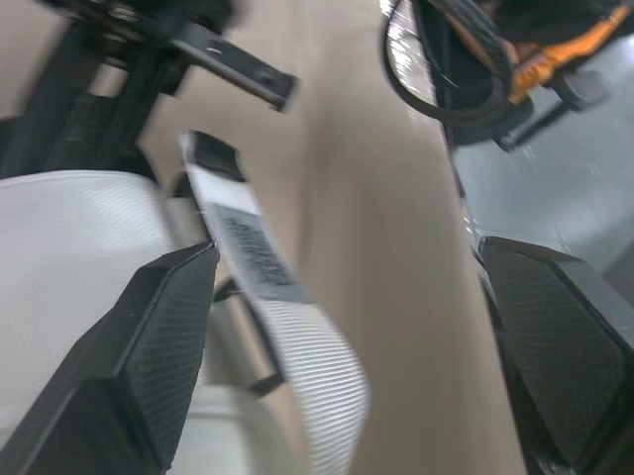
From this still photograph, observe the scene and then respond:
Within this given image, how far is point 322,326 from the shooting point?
0.107m

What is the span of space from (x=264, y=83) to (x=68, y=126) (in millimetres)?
65

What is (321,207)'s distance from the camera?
216 mm

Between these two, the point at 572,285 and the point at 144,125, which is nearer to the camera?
the point at 572,285

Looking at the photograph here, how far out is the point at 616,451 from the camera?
0.204 ft

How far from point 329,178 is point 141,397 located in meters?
0.181

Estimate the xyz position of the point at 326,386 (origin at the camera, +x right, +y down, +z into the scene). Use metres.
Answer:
(0.002, 0.037, 0.093)

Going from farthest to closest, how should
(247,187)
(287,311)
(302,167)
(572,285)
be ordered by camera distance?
(302,167) → (247,187) → (287,311) → (572,285)

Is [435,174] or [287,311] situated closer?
[287,311]

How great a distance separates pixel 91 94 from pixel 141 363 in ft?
0.342

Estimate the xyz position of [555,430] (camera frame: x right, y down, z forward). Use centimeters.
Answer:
(4.6, 3.8, 7.4)

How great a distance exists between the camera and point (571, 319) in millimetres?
68

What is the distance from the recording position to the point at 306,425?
84 mm

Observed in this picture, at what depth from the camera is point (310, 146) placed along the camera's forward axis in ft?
0.769

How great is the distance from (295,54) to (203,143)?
165mm

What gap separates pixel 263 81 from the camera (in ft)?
0.454

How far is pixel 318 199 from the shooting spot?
0.218 m

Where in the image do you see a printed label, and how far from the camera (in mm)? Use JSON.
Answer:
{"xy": [260, 260], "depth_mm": 114}
